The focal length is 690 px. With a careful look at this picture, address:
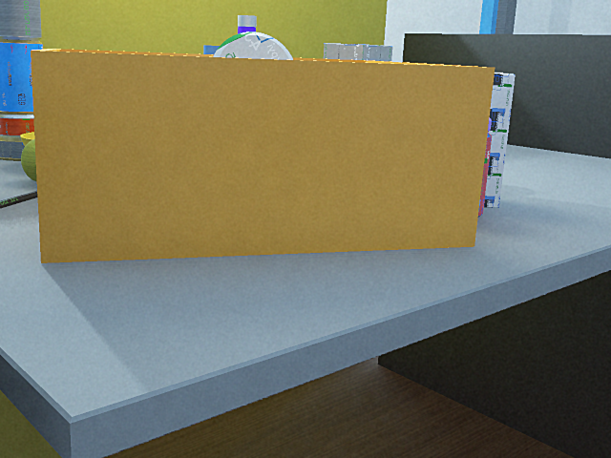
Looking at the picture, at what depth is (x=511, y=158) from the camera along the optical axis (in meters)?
1.31

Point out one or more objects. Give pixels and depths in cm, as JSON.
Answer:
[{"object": "can", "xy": [12, 75], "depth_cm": 101.0}, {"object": "pencil", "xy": [5, 203], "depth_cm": 74.2}]

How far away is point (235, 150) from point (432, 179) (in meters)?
0.19

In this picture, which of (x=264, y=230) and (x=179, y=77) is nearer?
(x=179, y=77)

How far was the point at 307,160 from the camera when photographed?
60.6 centimetres

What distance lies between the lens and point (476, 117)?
0.64 meters

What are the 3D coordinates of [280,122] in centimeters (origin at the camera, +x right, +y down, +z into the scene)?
(-2.2, -9.1, 59.0)

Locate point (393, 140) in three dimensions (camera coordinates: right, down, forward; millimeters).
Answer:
(79, -80, 625)

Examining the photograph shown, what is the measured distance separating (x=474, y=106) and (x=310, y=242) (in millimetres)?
196

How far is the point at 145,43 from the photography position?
1324 mm

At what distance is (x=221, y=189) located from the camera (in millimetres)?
589

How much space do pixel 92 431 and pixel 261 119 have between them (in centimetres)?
31.9

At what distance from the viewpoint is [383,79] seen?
0.61 metres

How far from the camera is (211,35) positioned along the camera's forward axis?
1421mm

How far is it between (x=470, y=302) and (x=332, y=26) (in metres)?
1.22

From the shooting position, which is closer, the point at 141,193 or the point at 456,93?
the point at 141,193

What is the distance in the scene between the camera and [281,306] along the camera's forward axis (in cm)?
49.5
